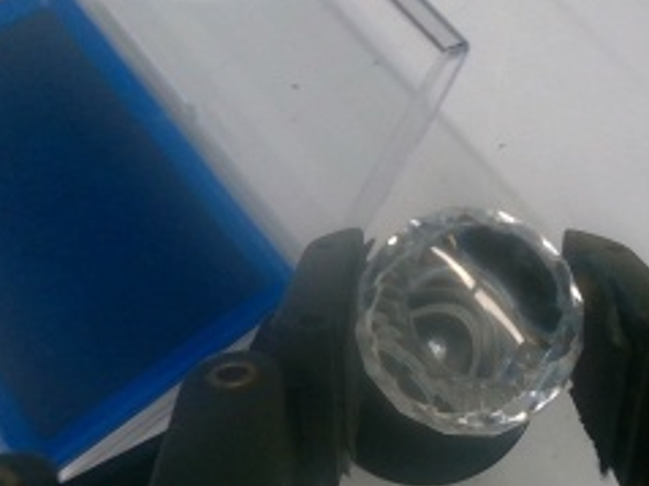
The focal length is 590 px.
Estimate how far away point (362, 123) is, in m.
0.20
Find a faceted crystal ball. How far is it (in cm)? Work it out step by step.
Position in the image: (468, 321)
Edge pixels: (469, 210), (469, 433)
Span in pixels = 433 - 210 = 223 px
Real span ≈ 3.3 cm
Distance from the camera = focal length · real span / span in pixels = 590 · 3.3 / 223 = 8.7 cm
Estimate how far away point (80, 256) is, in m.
0.16
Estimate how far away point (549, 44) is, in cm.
22.5
